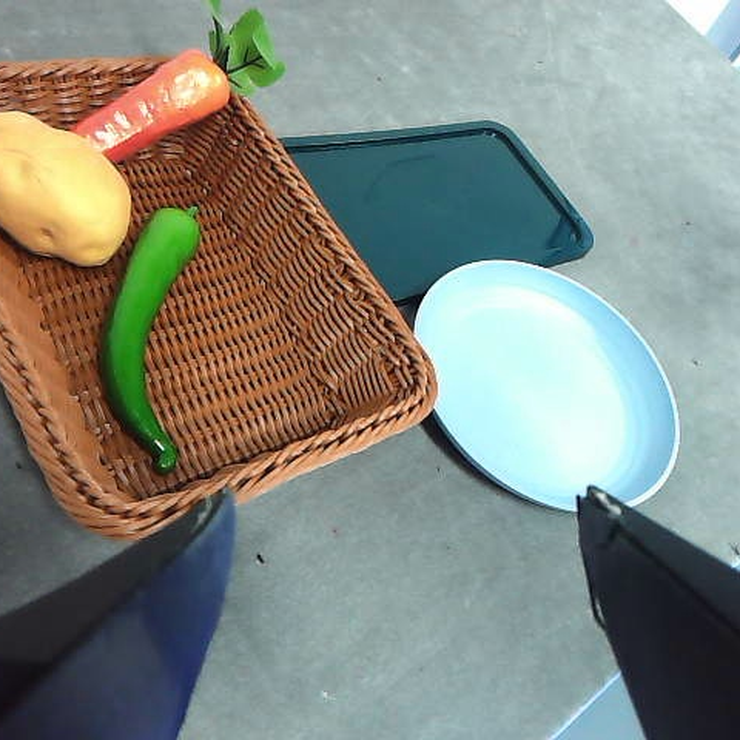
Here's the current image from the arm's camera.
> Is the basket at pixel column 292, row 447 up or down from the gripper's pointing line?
Down.
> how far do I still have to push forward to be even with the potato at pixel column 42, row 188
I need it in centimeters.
24.6 centimeters.
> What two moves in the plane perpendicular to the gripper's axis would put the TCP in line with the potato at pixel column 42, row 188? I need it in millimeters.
Left: 183 millimeters; up: 34 millimeters.
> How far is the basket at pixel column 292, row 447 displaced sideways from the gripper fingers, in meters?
Left: 0.055 meters.
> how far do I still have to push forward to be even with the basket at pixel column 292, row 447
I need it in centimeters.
18.2 centimeters.
